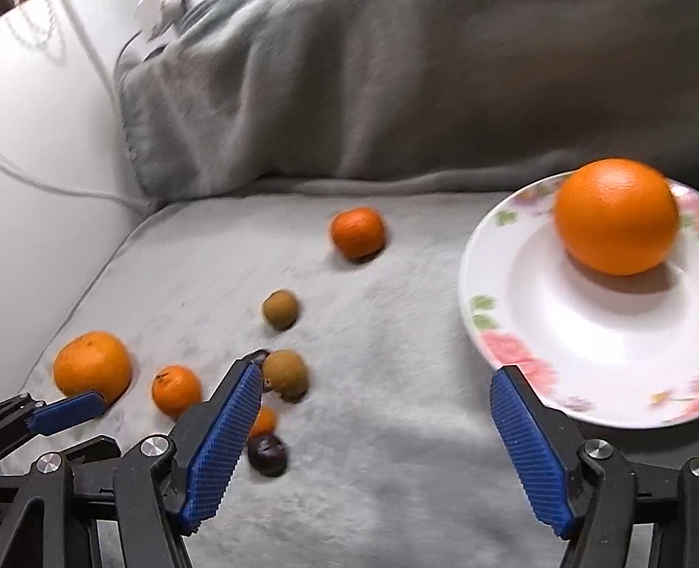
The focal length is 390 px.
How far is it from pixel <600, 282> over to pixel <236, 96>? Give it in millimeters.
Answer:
330 mm
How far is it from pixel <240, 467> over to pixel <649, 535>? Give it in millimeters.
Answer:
210 mm
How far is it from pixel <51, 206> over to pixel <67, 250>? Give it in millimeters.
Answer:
64 mm
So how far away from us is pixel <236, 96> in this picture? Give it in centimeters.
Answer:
32 cm
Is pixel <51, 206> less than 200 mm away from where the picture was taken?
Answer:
No
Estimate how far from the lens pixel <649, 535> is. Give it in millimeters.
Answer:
99 mm
